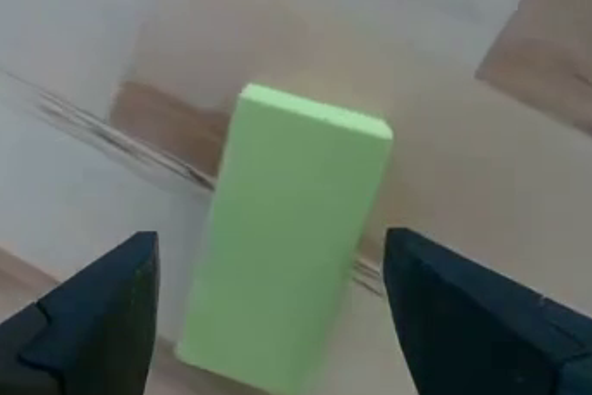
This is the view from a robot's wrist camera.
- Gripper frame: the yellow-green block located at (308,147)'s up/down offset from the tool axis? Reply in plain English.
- The TCP, moving up or down in the tool frame to center on the yellow-green block, needs to go 0.8in up.
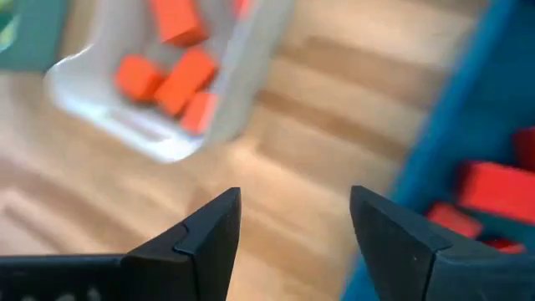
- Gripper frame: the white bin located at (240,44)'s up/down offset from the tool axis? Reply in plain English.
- The TCP, moving up or down in the tool frame to center on the white bin, needs to go 2.3in up.
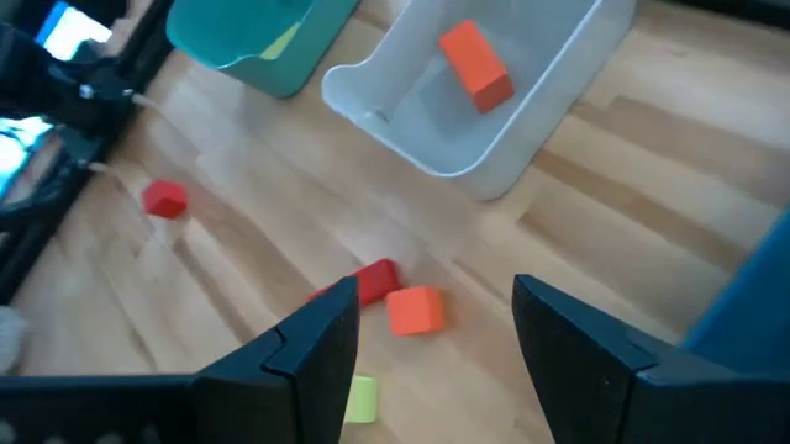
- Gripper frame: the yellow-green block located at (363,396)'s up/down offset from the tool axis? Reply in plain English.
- The TCP, moving up or down in the tool frame to center on the yellow-green block located at (363,396), needs to go 6.4in down.
